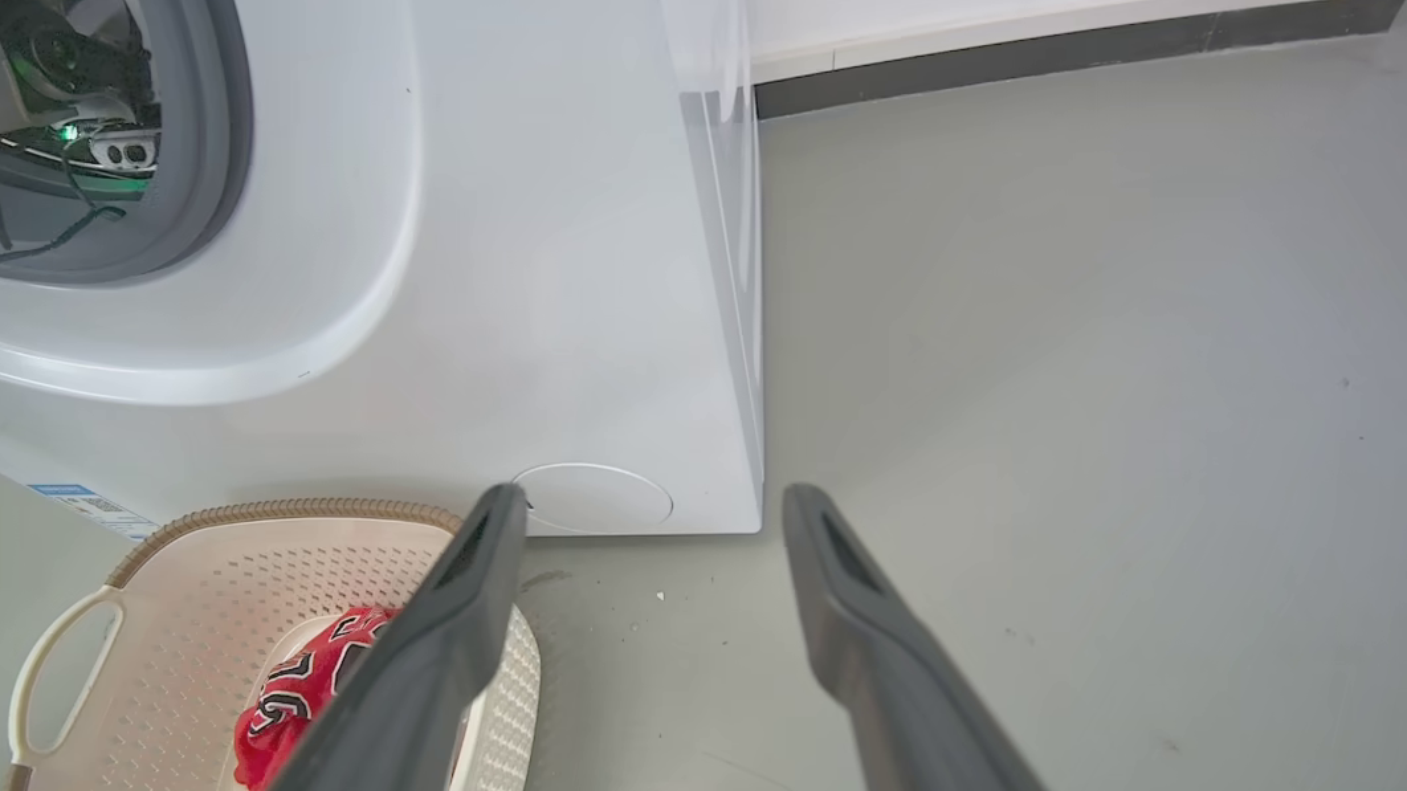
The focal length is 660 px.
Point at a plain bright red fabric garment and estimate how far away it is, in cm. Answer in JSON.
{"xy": [302, 683], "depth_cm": 41.6}
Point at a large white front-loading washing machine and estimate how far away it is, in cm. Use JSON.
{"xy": [402, 296], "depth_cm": 29.7}
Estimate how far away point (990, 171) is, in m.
0.674
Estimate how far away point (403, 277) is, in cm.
28.9
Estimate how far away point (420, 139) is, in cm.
23.0
